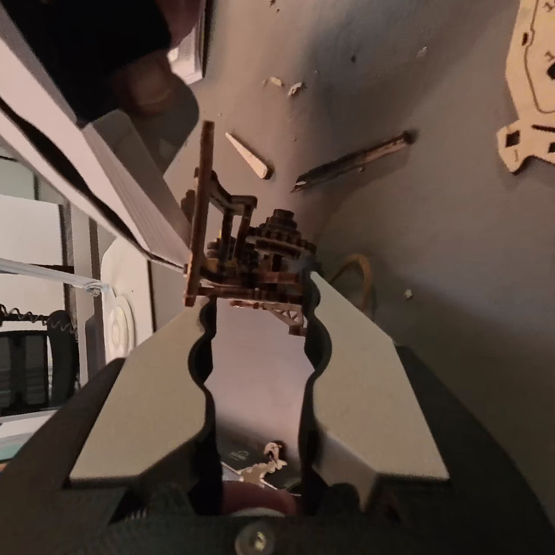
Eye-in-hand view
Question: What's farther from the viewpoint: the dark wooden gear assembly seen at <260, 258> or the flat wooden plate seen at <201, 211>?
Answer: dark wooden gear assembly

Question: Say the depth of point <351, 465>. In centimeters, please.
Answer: 6.2

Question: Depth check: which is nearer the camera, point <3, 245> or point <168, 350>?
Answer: point <168, 350>

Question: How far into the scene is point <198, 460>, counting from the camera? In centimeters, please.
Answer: 6.7

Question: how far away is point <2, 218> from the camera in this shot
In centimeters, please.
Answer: 388.4

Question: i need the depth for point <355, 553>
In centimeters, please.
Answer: 4.4

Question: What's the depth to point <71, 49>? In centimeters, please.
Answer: 9.4

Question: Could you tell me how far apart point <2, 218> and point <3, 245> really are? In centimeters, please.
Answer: 35.0

